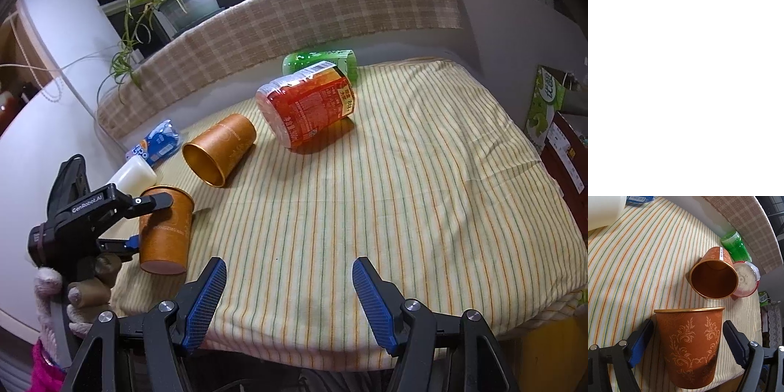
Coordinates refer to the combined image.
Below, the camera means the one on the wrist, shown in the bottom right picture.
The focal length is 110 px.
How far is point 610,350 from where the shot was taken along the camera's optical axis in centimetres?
6.4

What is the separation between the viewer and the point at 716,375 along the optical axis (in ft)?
0.523

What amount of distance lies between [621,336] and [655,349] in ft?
0.140

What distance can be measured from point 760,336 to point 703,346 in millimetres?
427

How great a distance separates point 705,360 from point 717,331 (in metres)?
0.029

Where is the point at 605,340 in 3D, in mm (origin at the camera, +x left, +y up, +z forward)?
(81, -48, 82)

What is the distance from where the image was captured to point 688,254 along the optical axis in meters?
0.197

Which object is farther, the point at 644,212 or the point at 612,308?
the point at 644,212

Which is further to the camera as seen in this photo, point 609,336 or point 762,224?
point 762,224

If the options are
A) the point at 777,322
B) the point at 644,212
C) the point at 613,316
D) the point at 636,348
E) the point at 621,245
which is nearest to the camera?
the point at 636,348

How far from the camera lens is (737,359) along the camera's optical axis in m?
0.072

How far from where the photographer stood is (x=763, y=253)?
0.373 m

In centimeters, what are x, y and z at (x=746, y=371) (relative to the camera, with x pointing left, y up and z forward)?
(-3.8, -4.9, 4.8)

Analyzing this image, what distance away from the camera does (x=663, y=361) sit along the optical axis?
116mm

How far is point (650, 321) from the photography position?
0.352 ft

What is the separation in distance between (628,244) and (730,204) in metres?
0.301

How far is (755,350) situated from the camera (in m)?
0.062
